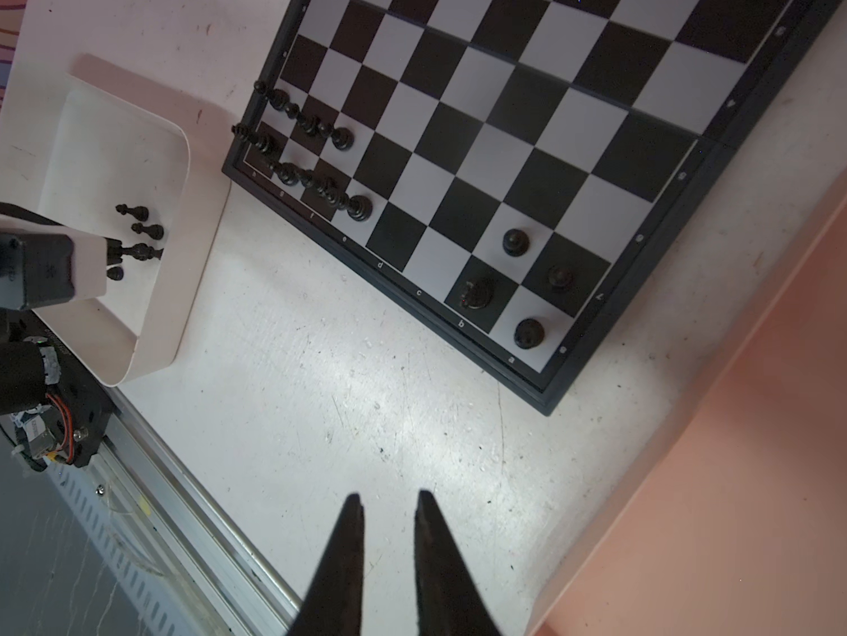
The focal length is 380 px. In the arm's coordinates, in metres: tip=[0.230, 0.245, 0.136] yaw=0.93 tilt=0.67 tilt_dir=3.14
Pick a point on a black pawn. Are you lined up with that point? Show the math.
Black pawn: at (514, 241)
Where the gripper would land if lowered straight down: (478, 408)
Gap right in the picture ≈ 0.025 m
Gap up in the picture ≈ 0.077 m
Picture right, in the arm's axes = (cos(yaw), sin(yaw)) = (cos(0.93), sin(0.93)) = (0.598, 0.802)
Picture up, in the arm's axes = (-sin(yaw), cos(yaw)) = (-0.802, 0.598)
Move = gap right × picture right + gap up × picture up = 0.025 × (0.598, 0.802) + 0.077 × (-0.802, 0.598) = (-0.047, 0.066) m
New position = tip + move = (0.230, 0.245) + (-0.047, 0.066) = (0.183, 0.311) m
Length of the move = √((-0.047)² + 0.066²) = 0.081 m
Lined up (within 0.02 m)? 0.081 ≥ 0.02, so no
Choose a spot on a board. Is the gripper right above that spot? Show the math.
Board: at (548, 99)
Where the gripper would land if lowered straight down: (478, 408)
Gap right in the picture ≈ 0.041 m
Gap up in the picture ≈ 0.141 m
Picture right, in the arm's axes = (cos(yaw), sin(yaw)) = (cos(0.93), sin(0.93)) = (0.598, 0.802)
Picture up, in the arm's axes = (-sin(yaw), cos(yaw)) = (-0.802, 0.598)
Move = gap right × picture right + gap up × picture up = 0.041 × (0.598, 0.802) + 0.141 × (-0.802, 0.598) = (-0.089, 0.117) m
New position = tip + move = (0.230, 0.245) + (-0.089, 0.117) = (0.141, 0.362) m
Length of the move = √((-0.089)² + 0.117²) = 0.147 m
Lined up (within 0.02 m)? 0.147 ≥ 0.02, so no
